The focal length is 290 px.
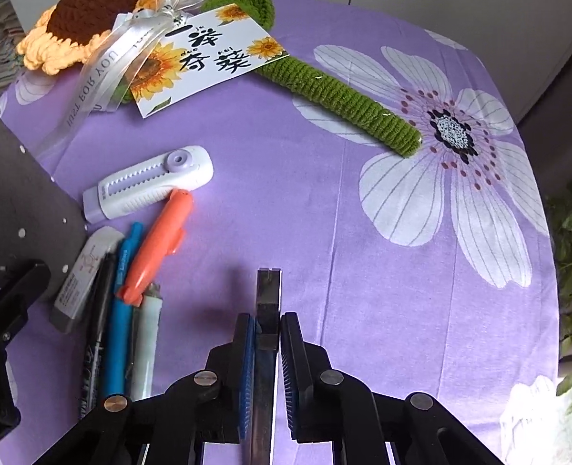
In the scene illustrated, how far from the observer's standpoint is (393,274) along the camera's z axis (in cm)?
15.6

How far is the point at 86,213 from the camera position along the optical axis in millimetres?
139

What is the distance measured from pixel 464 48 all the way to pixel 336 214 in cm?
36.3

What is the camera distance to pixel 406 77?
0.23 meters

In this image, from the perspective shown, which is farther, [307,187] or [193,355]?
[307,187]

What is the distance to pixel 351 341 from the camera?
0.456ft

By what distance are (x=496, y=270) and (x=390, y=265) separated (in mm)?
89

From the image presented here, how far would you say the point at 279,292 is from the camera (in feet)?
0.42

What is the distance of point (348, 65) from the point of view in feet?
0.75

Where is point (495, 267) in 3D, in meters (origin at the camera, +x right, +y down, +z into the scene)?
(0.147, 0.022, 0.166)

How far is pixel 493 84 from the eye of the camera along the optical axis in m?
0.27

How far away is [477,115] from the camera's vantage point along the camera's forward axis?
9.03 inches

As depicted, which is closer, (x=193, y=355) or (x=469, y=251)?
(x=193, y=355)

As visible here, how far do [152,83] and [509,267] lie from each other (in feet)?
0.93

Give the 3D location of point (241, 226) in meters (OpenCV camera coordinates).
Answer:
(-0.024, -0.003, 0.158)

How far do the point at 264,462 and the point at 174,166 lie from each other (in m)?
0.16

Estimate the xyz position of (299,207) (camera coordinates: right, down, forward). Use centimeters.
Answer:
(0.7, -1.4, 16.6)

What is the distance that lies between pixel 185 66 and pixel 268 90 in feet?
0.21

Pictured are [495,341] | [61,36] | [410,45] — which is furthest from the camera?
[410,45]

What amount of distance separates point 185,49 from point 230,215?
135 mm

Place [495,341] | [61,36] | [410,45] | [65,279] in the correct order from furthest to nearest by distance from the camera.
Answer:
1. [410,45]
2. [61,36]
3. [495,341]
4. [65,279]

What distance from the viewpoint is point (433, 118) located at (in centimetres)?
21.4

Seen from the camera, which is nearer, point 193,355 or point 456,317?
point 193,355
